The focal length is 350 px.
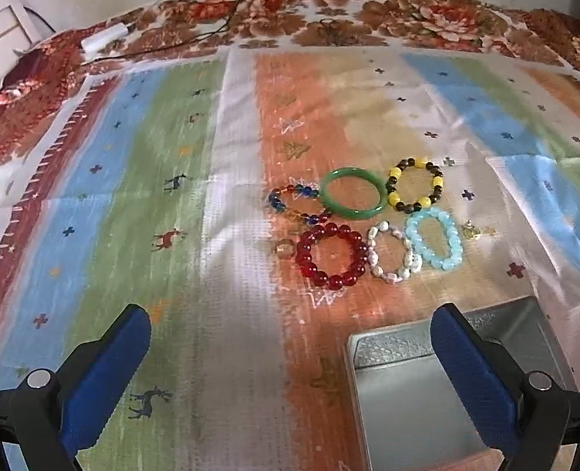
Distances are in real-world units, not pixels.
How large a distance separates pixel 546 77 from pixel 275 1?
77.5 centimetres

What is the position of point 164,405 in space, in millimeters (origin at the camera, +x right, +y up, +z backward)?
(-91, -125, -218)

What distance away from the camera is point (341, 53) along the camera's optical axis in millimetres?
647

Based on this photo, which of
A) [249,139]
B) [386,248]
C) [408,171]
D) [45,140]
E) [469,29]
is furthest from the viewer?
[469,29]

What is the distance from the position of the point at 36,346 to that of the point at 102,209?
179mm

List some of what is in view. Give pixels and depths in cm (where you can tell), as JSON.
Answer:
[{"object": "green bangle", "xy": [353, 192]}, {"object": "white adapter", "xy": [105, 38], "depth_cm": 75.5}, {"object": "small ring", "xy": [283, 246]}, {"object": "open metal tin", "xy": [419, 409], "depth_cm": 21.4}]

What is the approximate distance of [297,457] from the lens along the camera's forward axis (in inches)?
7.76

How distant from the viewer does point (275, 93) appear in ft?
1.728

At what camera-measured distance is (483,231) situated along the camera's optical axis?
32.4cm

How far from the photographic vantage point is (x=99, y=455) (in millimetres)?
186

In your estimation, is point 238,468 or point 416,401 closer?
point 238,468

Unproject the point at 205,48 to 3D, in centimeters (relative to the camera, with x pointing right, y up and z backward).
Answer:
(-19.6, 42.8, -69.4)

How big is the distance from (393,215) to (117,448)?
1.085ft

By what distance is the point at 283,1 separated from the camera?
2.657 feet

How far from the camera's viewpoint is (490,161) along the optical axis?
390mm

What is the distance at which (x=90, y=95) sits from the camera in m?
0.579

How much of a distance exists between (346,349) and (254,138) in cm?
33.3

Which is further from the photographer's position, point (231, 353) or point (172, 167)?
point (172, 167)
